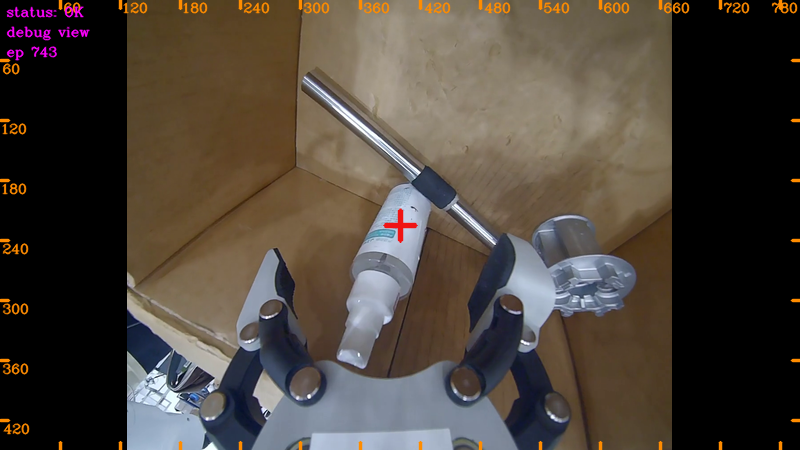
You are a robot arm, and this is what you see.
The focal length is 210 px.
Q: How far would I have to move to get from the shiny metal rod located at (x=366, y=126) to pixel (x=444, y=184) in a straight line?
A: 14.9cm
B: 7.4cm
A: B: 7.4cm
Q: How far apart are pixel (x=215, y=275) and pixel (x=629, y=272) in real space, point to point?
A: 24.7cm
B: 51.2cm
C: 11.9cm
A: A: 24.7cm
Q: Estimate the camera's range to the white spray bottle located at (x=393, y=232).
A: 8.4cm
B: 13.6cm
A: B: 13.6cm
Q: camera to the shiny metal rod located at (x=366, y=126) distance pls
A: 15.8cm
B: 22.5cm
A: A: 15.8cm
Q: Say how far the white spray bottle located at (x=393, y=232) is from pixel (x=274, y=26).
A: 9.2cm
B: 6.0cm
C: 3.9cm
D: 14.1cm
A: D: 14.1cm
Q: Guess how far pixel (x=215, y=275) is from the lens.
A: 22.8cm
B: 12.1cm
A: B: 12.1cm
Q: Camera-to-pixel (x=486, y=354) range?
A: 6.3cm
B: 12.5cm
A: A: 6.3cm
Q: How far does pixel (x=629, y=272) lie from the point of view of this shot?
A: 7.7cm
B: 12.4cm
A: B: 12.4cm
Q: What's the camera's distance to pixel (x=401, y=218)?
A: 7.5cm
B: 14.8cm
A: B: 14.8cm
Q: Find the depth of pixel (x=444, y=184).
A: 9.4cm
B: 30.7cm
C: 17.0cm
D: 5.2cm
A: C: 17.0cm
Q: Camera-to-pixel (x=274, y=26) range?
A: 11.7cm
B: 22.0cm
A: A: 11.7cm
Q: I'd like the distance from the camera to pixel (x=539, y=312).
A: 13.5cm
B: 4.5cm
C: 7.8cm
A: C: 7.8cm
